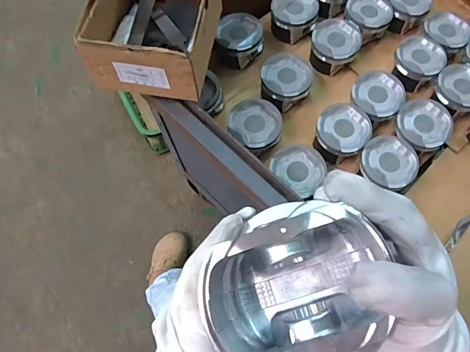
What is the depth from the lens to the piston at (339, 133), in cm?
64.9
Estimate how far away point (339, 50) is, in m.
0.69
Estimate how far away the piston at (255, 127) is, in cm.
64.5
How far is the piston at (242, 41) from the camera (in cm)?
71.9
